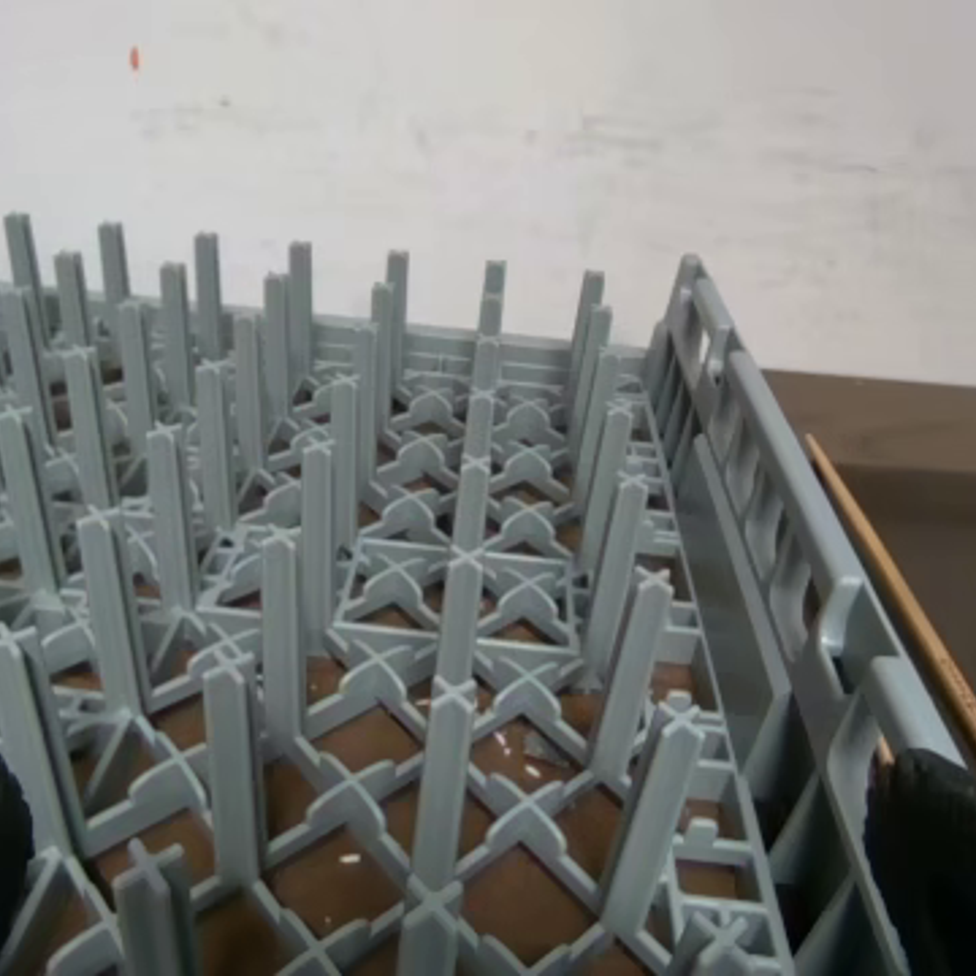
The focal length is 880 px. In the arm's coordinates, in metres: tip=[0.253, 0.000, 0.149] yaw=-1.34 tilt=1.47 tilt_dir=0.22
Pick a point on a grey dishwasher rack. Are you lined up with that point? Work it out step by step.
Grey dishwasher rack: at (269, 624)
Spot straight below the gripper: below the picture
Error right in the picture ~ -0.041 m
Error up in the picture ~ 0.138 m
Picture right, in the arm's axes = (cos(yaw), sin(yaw)) = (cos(-1.34), sin(-1.34)) = (0.229, -0.973)
Picture up, in the arm's axes = (-sin(yaw), cos(yaw)) = (0.973, 0.229)
Move = error right * picture right + error up * picture up = -0.041 * (0.229, -0.973) + 0.138 * (0.973, 0.229) = (0.125, 0.071) m
New position = tip + move = (0.253, 0.000) + (0.125, 0.071) = (0.378, 0.071) m
Distance to move = sqrt(0.125**2 + 0.071**2) = 0.144 m
Lined up (within 0.02 m)? 0.144 >= 0.02, so no
